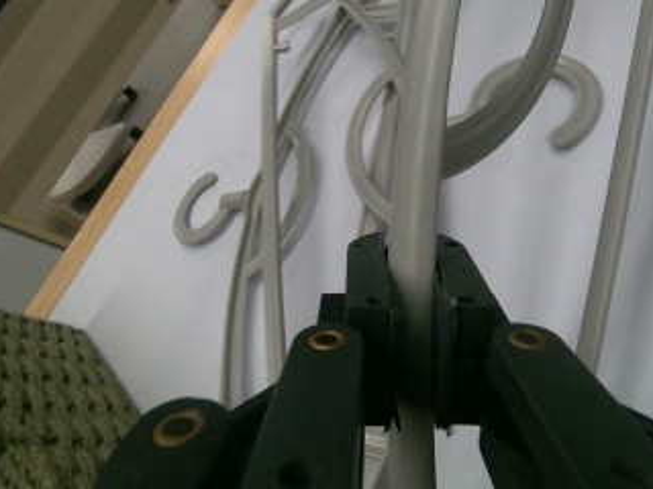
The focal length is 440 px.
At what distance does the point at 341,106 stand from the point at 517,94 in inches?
8.12

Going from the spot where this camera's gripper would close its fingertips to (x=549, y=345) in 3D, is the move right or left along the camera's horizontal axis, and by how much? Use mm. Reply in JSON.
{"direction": "right", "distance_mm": 18}

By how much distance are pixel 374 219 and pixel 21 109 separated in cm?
131.7

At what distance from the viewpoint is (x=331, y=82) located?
0.331 meters

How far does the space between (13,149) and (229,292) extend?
49.26 inches

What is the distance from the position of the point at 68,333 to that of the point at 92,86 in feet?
3.943

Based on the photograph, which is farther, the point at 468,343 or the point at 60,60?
the point at 60,60

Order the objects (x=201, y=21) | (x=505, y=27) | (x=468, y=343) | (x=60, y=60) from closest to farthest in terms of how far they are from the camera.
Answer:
(x=468, y=343)
(x=505, y=27)
(x=60, y=60)
(x=201, y=21)

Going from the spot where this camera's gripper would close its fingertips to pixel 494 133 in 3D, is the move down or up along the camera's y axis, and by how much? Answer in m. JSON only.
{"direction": "up", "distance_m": 0.037}

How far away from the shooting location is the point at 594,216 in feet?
0.614

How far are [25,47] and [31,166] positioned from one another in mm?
304

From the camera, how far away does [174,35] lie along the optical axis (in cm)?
208.3

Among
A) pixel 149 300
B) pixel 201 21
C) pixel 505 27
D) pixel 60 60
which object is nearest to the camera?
pixel 505 27

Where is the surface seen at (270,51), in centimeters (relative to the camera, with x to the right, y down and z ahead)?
(-4.1, -14.2, 32.8)

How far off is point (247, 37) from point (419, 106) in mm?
399

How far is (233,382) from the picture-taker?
25.6 cm

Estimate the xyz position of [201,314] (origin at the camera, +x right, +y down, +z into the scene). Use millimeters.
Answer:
(-84, 47, 305)

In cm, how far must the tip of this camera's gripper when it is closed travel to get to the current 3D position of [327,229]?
16.2

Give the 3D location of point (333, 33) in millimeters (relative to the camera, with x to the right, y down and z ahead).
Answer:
(6, -161, 336)

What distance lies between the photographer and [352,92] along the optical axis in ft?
1.027

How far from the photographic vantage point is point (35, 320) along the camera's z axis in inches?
13.37

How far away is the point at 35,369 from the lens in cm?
28.0

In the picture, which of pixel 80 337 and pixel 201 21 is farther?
pixel 201 21

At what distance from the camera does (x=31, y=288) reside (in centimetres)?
131.5

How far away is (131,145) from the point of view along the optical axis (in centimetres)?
183.8

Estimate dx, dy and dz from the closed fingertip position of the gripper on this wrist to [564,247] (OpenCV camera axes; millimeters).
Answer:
(88, -6, 77)
